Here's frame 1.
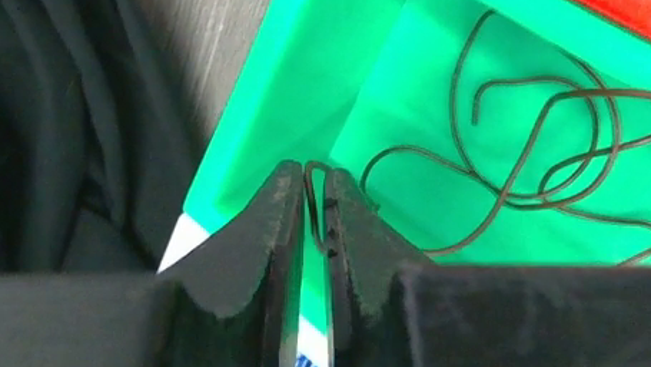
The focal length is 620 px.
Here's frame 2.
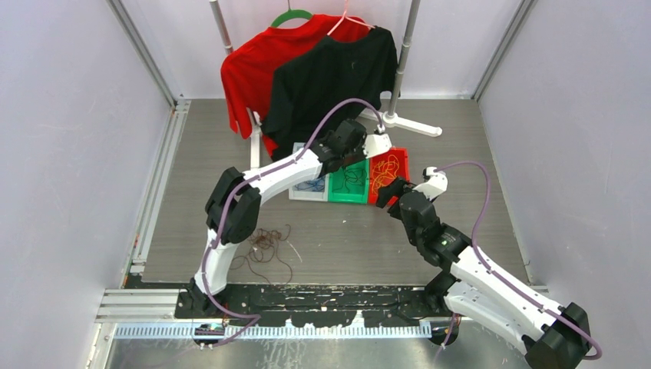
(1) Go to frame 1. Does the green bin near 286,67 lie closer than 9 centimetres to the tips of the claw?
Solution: Yep
